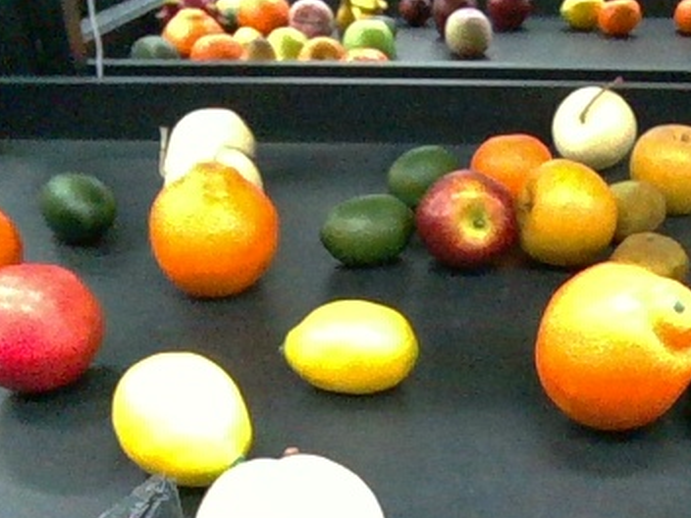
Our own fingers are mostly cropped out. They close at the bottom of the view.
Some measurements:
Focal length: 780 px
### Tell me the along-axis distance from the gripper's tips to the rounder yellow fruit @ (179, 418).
Roughly 0.261 m

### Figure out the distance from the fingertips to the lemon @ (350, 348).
Roughly 0.389 m

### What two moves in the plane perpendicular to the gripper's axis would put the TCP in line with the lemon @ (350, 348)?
Left by 0.057 m and down by 0.181 m

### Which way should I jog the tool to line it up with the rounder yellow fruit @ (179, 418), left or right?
Left

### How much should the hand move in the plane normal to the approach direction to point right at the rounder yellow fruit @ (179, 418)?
Left by 0.142 m and down by 0.178 m

